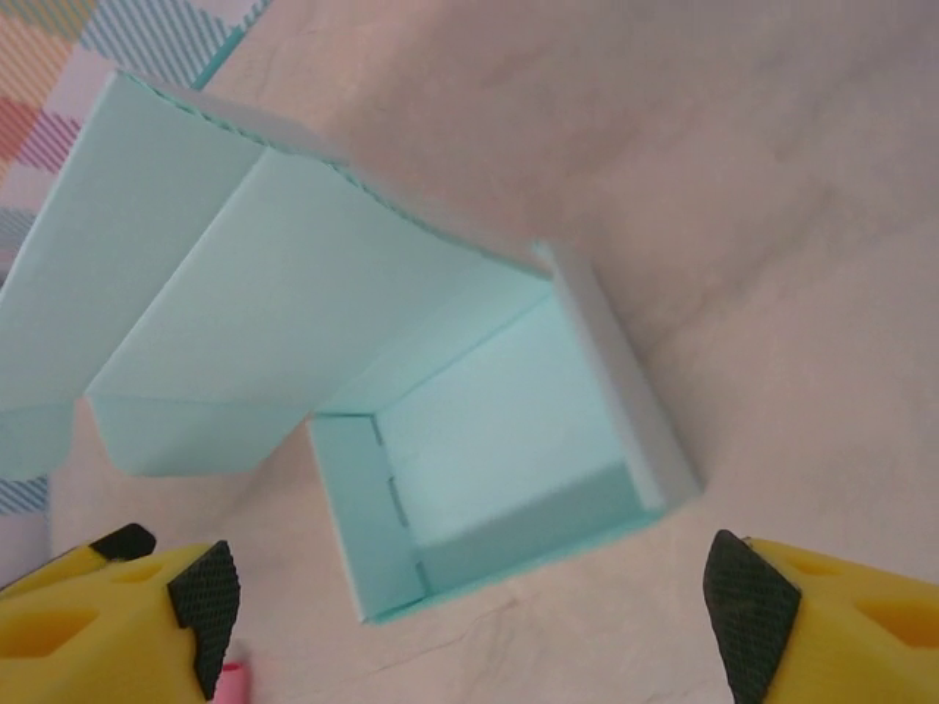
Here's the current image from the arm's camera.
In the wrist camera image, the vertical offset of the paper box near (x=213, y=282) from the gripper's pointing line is 15 millimetres up.
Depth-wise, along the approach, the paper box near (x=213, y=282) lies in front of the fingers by 97 millimetres.
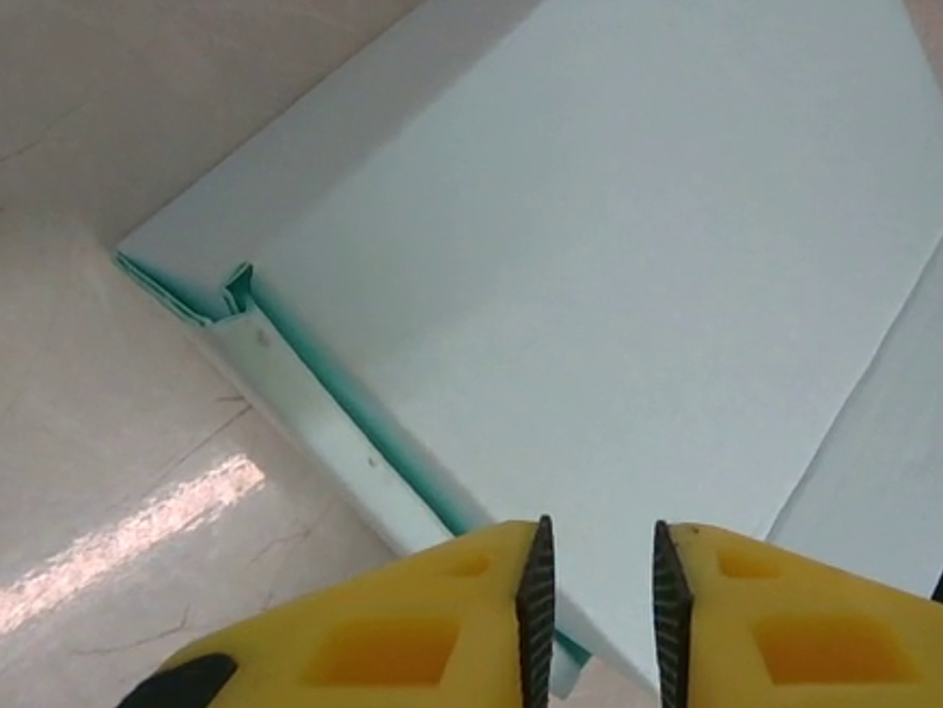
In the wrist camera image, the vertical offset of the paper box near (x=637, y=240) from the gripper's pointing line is 13 millimetres up.
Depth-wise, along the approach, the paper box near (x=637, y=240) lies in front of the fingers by 55 millimetres.
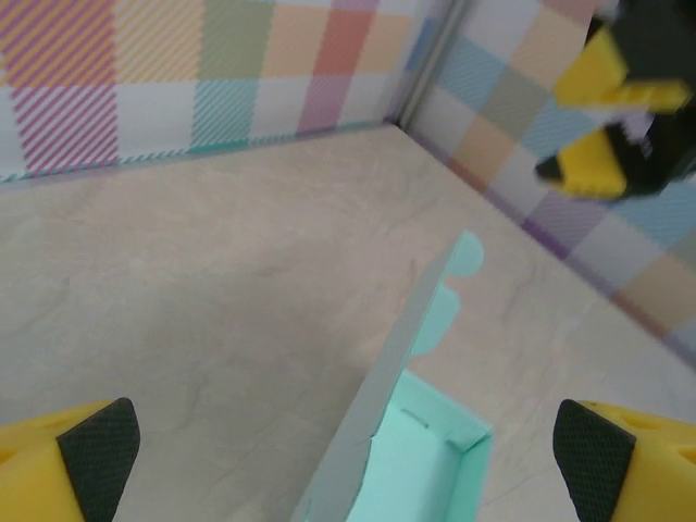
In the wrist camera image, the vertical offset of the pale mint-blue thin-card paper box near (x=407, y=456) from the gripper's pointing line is 210 millimetres down.
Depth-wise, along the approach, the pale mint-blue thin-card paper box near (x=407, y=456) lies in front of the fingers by 165 millimetres.
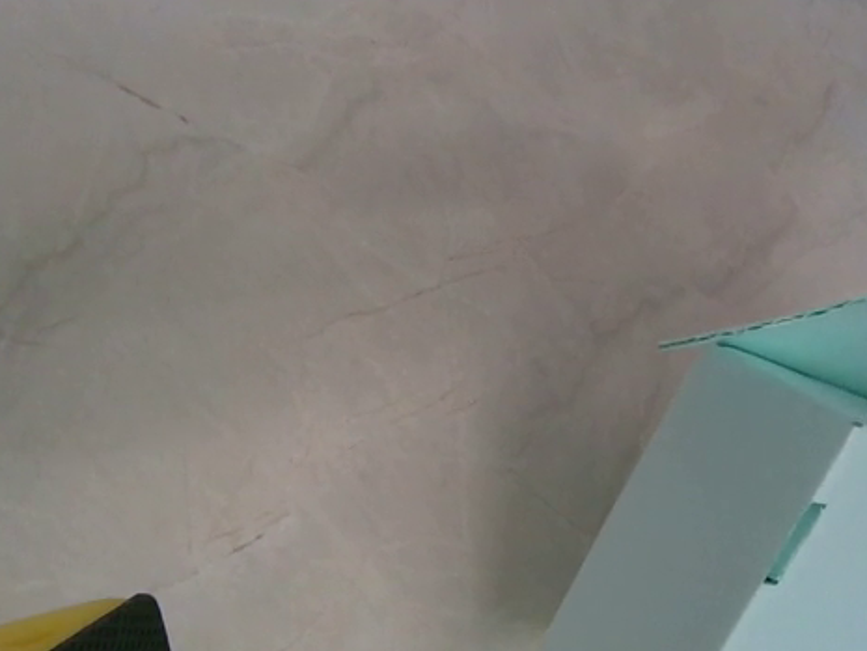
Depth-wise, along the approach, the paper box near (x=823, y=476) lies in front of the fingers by 53 millimetres.
